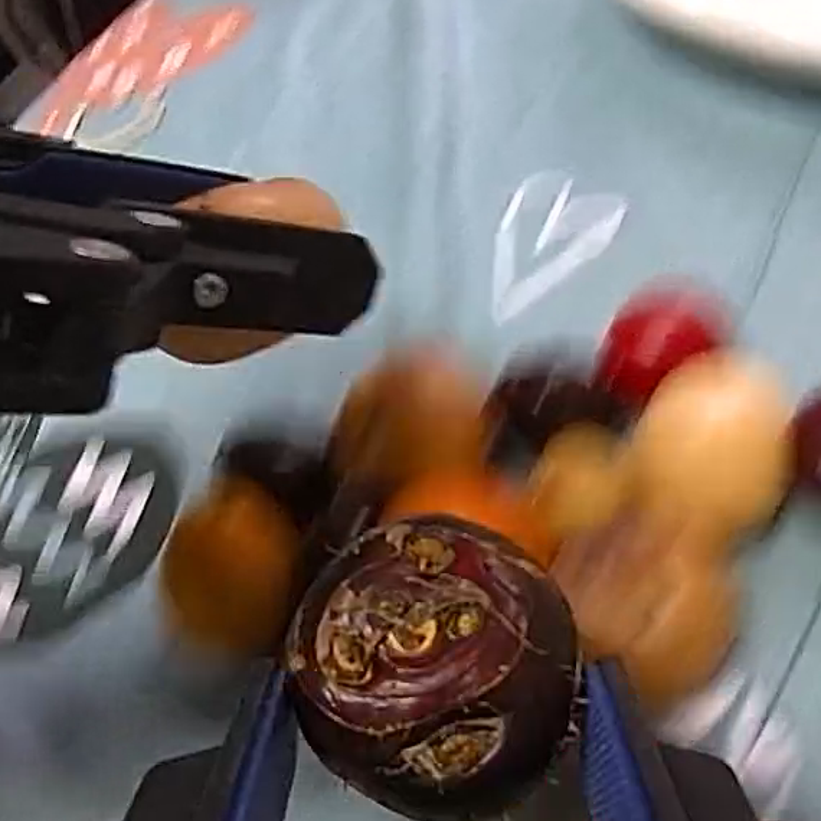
width of the dark purple fruit at column 435, row 640 in millimeters?
About 39 mm
What is the depth value of the dark purple fruit at column 435, row 640 in millimeters?
About 111 mm
